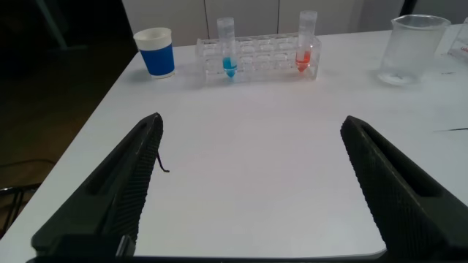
What size is the blue-and-white paper cup along its longest edge? Tell me briefly. Answer: From one end to the other, the blue-and-white paper cup is roughly 0.106 metres.
i wonder if the blue-and-white paper cup is wider than 0.04 metres Answer: yes
How far does the camera sit from the blue-and-white paper cup? Tell me briefly. Answer: The depth of the blue-and-white paper cup is 0.467 metres.
